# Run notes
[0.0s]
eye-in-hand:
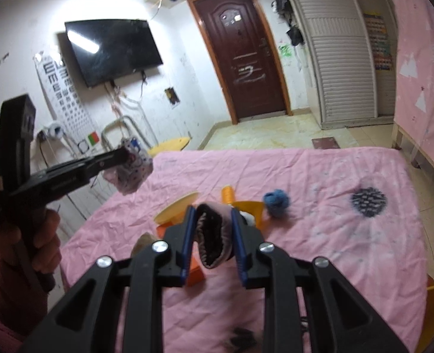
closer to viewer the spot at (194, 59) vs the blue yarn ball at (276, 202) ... The blue yarn ball at (276, 202).
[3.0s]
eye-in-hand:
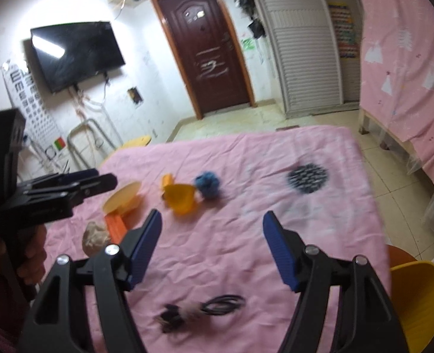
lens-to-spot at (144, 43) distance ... 184.4 cm.
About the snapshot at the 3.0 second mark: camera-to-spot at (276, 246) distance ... 9.6 cm.
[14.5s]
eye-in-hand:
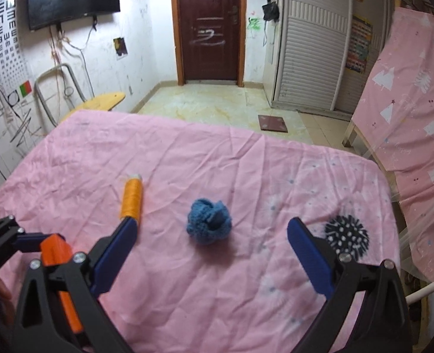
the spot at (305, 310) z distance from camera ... 9.3 cm.
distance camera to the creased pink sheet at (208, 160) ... 19.3 cm.
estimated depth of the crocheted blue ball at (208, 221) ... 12.0 cm.
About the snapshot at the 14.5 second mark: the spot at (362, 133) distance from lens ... 112.3 cm.
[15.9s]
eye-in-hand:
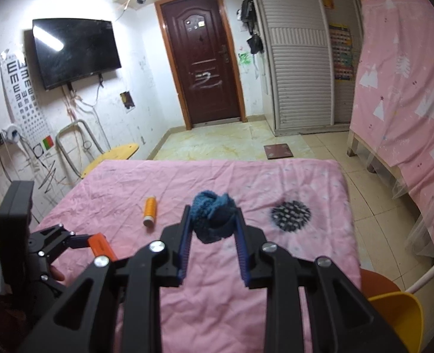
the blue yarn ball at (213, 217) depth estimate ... 10.6 cm.
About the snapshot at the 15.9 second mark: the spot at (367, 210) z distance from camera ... 94.3 cm.
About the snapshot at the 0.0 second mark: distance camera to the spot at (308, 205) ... 20.9 cm.
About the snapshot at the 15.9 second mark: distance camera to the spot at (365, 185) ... 111.5 cm.
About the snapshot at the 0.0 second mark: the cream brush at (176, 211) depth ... 22.9 cm.
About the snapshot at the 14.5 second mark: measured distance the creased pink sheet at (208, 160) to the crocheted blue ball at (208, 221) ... 8.7 cm.
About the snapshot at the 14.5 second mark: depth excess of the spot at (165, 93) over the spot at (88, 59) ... 127.1 cm.
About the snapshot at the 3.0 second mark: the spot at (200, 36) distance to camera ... 193.0 cm.
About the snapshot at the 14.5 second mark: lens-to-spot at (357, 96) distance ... 156.5 cm.
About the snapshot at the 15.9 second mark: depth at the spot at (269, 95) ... 184.0 cm.
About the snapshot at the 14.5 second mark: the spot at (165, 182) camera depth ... 17.5 cm.
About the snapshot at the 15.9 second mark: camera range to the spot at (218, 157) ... 188.2 cm.
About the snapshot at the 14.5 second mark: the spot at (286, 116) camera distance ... 174.7 cm.
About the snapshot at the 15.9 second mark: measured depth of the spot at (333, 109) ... 173.1 cm.
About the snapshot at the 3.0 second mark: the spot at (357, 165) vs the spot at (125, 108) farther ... The spot at (125, 108).
